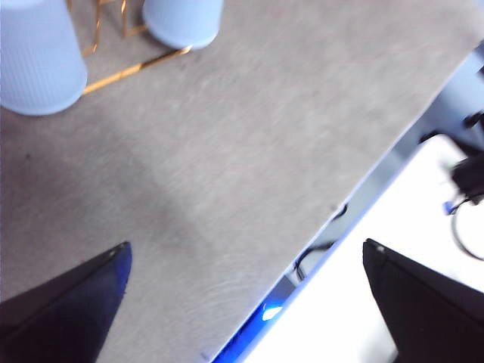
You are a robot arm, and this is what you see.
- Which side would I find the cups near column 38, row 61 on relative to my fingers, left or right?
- Left.
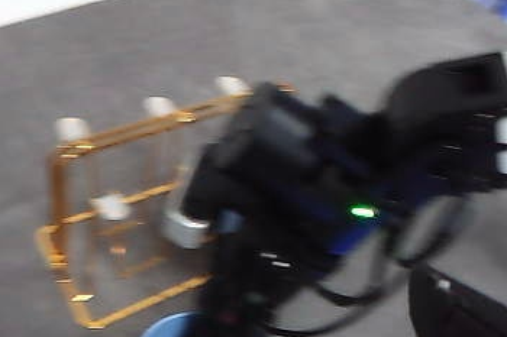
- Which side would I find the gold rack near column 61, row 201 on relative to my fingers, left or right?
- Left.
